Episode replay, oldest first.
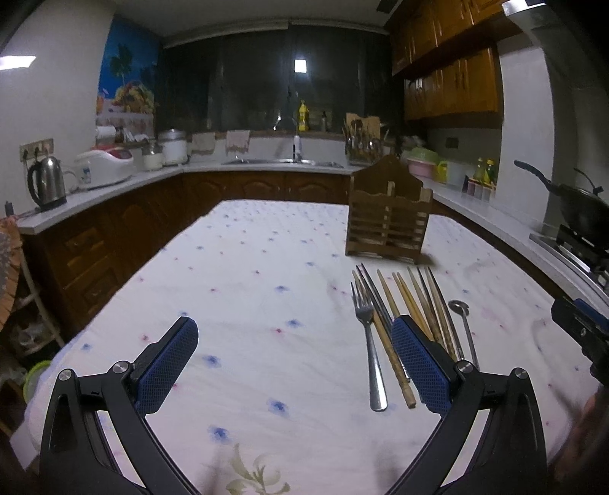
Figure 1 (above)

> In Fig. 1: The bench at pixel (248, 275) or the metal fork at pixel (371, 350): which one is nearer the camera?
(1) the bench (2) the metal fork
2
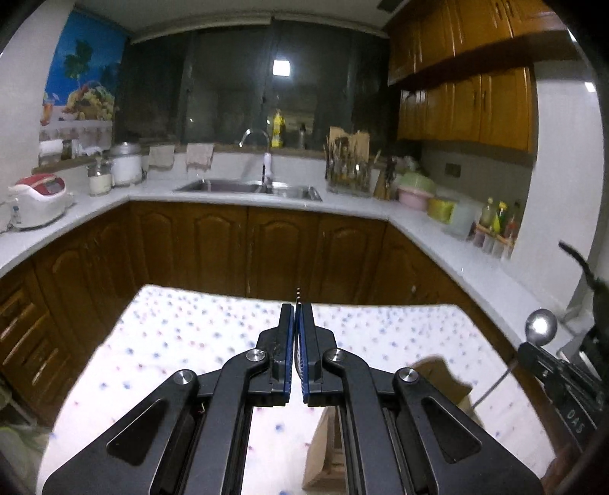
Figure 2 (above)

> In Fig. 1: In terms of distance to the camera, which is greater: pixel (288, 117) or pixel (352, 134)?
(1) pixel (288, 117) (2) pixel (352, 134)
1
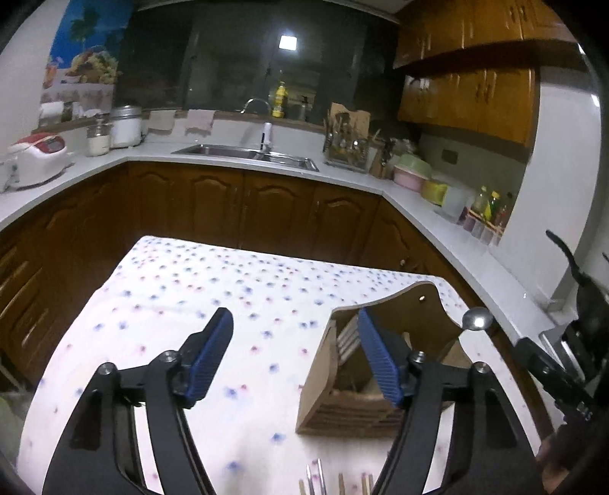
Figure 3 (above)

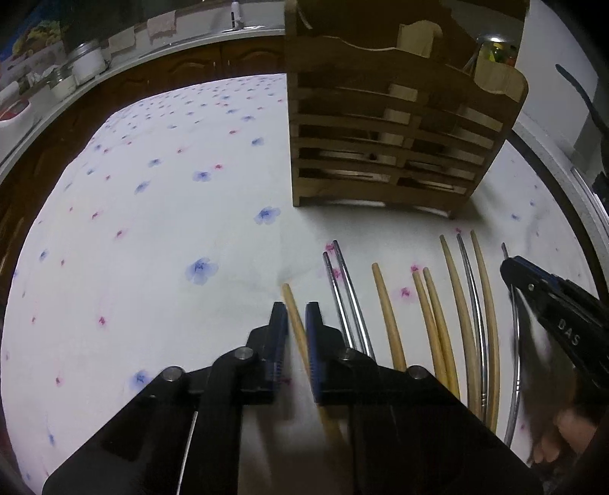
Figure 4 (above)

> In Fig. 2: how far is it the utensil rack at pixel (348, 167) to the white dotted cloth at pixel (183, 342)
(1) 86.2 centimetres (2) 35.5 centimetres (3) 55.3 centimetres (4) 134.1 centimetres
4
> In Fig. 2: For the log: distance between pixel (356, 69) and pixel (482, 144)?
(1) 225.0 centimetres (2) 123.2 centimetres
2
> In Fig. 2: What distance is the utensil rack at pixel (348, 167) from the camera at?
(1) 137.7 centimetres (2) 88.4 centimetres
1
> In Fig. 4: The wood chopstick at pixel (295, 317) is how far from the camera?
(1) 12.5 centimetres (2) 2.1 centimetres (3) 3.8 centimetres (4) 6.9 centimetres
1
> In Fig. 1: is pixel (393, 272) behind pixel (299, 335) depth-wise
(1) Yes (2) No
1
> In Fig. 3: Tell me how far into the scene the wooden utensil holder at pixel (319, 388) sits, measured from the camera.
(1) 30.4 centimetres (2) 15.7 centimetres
2
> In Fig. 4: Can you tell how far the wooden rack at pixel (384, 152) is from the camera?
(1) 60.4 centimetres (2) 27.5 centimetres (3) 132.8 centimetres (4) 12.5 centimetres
4
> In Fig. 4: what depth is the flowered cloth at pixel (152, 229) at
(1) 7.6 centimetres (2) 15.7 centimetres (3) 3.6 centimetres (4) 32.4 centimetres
2
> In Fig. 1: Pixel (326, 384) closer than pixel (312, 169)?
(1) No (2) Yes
2
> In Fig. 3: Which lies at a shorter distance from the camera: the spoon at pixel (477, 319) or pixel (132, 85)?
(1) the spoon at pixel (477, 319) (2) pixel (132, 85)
1
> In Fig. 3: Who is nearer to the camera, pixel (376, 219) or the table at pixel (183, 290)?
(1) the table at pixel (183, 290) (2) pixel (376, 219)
1
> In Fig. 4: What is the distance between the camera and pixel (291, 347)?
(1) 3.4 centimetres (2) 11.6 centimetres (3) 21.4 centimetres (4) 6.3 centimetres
2
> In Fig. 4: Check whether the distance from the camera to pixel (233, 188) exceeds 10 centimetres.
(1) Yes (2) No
1
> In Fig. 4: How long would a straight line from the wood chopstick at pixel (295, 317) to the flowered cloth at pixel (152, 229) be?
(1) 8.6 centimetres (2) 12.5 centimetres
2
